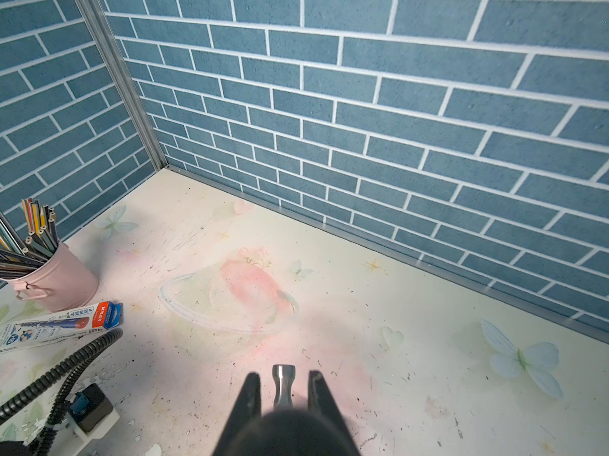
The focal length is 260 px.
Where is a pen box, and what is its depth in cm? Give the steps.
Location: (37, 331)
Edges: (54, 313), (60, 340)
Span in the image = √((60 - 54)² + (340 - 313)²) = 28 px
Actual span ≈ 5.1 cm
Distance = focal length × actual span / span in the image = 260 × 5.1 / 28 = 47.4 cm
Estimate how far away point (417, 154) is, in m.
0.41
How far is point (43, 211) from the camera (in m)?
0.43
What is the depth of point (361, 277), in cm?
50.2
